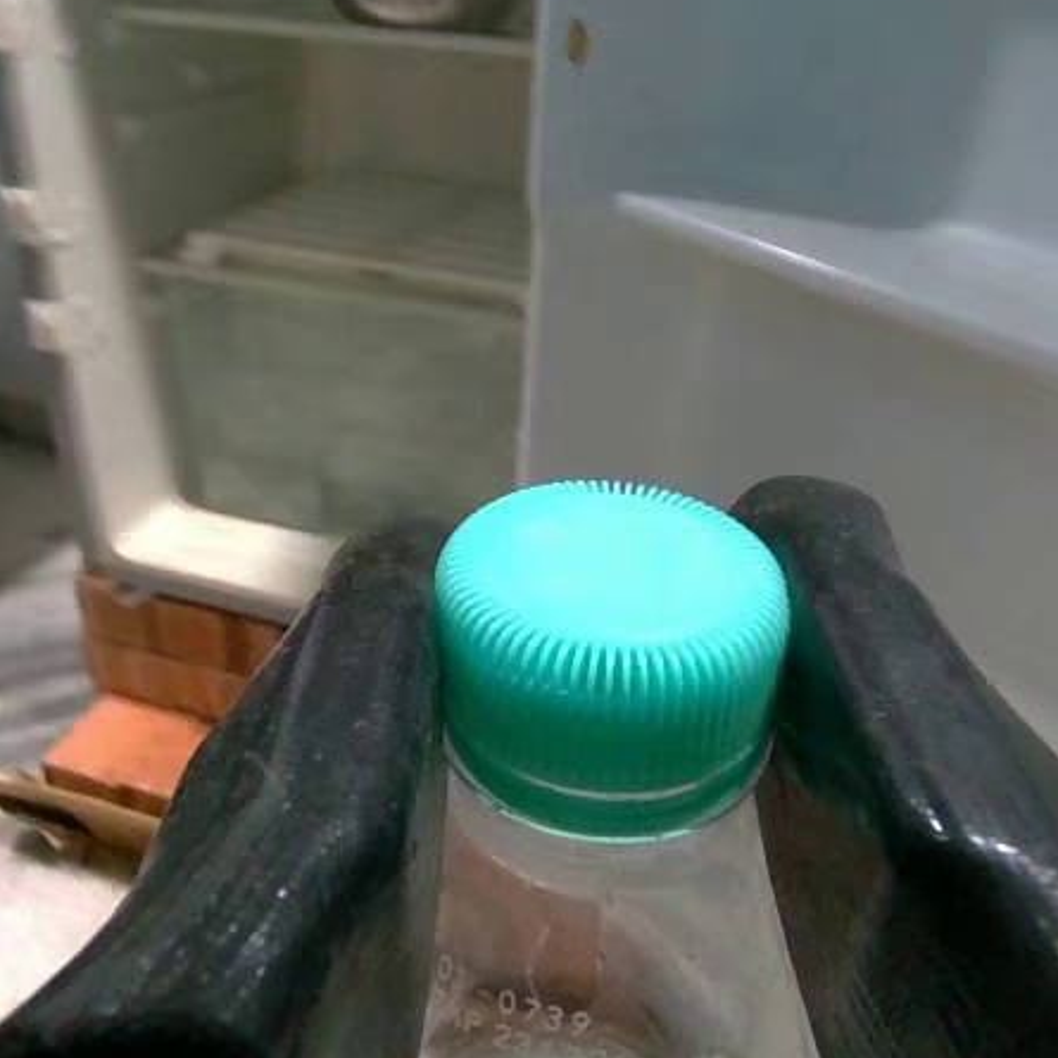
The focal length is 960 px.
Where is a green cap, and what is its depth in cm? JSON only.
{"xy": [612, 612], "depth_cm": 7.2}
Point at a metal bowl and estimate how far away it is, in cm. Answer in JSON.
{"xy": [422, 1], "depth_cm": 60.3}
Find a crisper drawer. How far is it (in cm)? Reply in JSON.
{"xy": [331, 405], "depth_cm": 78.3}
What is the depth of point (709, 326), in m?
0.382
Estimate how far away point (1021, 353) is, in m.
0.263
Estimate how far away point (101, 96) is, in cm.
67.3
